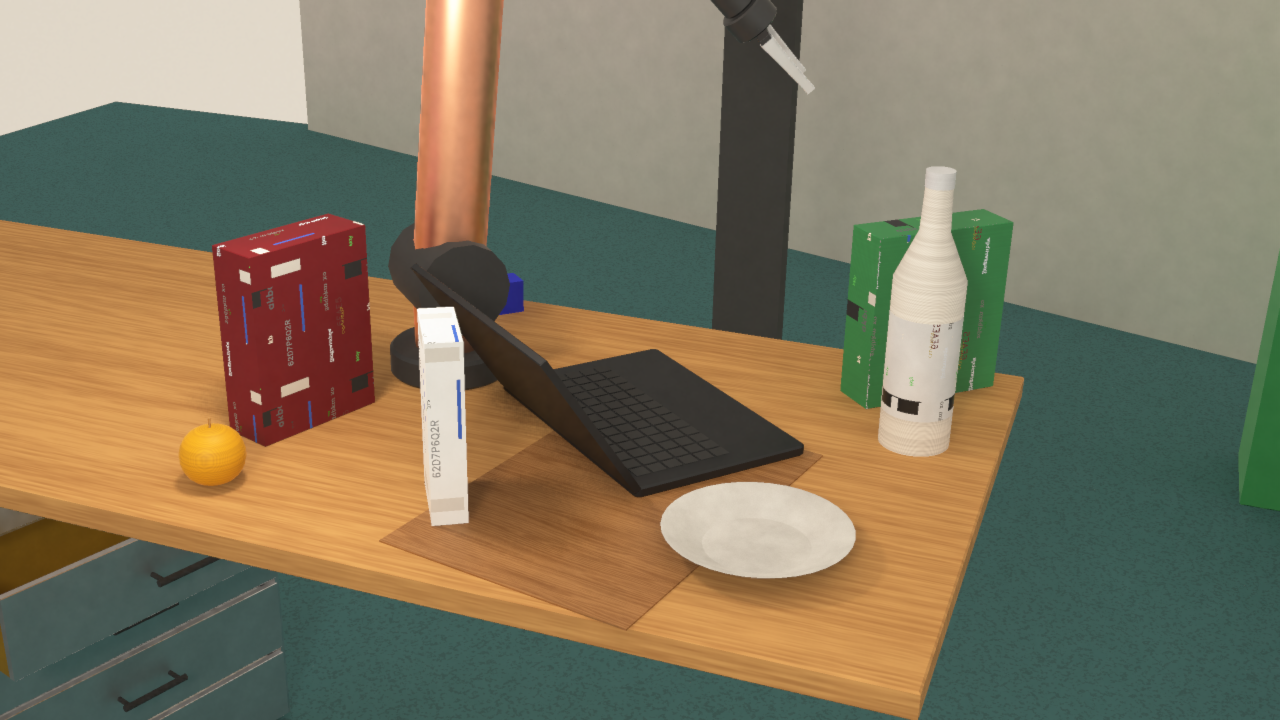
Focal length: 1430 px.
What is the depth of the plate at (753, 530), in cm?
131.9
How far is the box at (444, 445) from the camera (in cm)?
135.1
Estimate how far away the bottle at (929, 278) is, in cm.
150.9
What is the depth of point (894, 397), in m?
1.506
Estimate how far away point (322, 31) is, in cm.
642.1
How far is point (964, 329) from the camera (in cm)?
164.2
